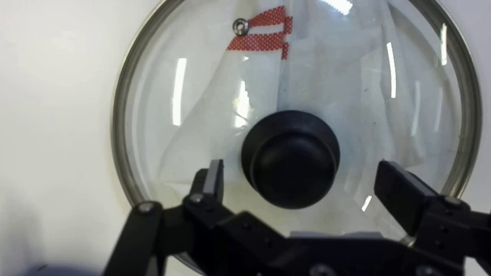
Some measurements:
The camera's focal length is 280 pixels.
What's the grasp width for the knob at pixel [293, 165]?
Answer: roughly 6.7 cm
